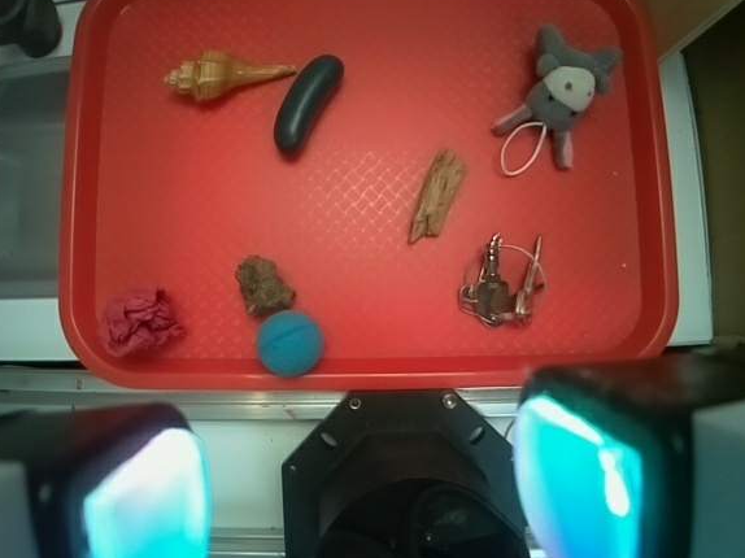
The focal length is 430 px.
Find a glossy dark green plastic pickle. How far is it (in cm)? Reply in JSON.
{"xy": [309, 103], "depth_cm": 26.3}
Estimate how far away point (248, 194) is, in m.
0.281
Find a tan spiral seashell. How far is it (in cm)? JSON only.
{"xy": [225, 79], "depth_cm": 26.7}
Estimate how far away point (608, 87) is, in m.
0.267
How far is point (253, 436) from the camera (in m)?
0.272
